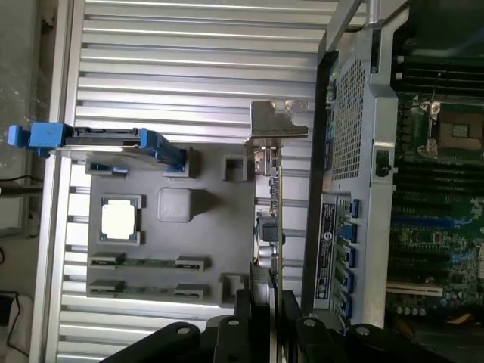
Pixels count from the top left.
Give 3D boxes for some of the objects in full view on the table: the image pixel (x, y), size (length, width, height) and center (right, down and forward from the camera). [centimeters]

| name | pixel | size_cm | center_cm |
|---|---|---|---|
| silver computer case | [365, 109] | [25.9, 3.2, 16.6] | [10.7, -1.9, 30.1] |

